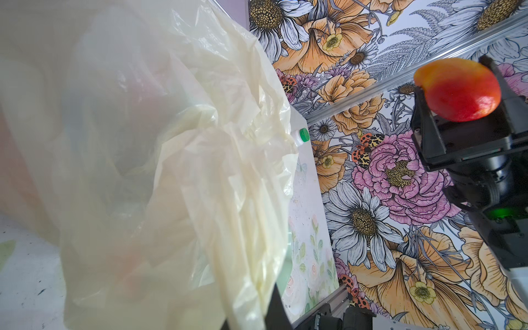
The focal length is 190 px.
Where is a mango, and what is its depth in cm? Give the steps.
Position in the image: (459, 85)
Endpoints: (446, 58), (473, 119)
Size in the image = √((473 − 446)² + (119 − 58)²) = 67 px
Real size ≈ 7.5 cm
Depth = focal length × real size / size in the image = 190 × 7.5 / 67 = 21.3 cm
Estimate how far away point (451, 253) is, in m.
0.60
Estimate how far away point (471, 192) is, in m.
0.26
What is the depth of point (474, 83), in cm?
19.4
